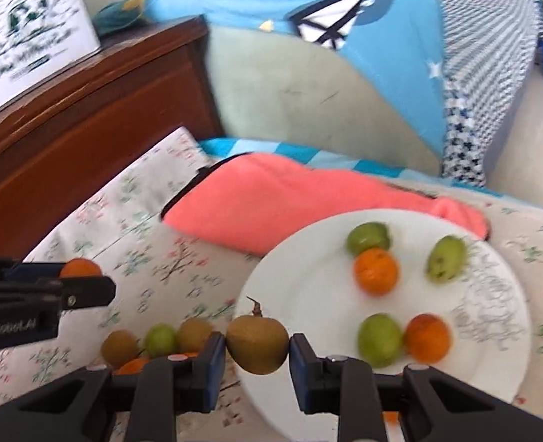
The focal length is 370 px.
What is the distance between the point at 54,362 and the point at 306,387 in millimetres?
277

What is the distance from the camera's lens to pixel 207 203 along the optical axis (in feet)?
1.146

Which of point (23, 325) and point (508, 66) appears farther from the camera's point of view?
point (508, 66)

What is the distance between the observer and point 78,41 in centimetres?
38.3

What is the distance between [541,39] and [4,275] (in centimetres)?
188.8

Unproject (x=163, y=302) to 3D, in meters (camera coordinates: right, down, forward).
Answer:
(-0.091, 0.068, 0.300)

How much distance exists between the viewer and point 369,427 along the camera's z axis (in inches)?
2.43

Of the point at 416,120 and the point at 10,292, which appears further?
the point at 416,120

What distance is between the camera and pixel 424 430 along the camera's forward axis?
0.211ft

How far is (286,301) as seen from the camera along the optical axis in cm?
26.7

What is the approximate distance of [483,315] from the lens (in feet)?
0.726

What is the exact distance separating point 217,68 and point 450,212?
14.42 inches

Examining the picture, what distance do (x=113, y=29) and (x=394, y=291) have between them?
62.4 centimetres

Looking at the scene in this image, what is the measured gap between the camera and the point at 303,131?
1.539ft

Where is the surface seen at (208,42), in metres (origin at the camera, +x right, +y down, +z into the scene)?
(-0.085, -0.249, 0.473)

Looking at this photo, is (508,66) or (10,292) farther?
(508,66)

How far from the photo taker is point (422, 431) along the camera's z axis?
6.5 centimetres

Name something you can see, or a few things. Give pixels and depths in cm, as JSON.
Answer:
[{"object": "brown fruit", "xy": [257, 343], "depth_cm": 13.1}, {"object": "white plate", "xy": [496, 367], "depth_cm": 18.8}]
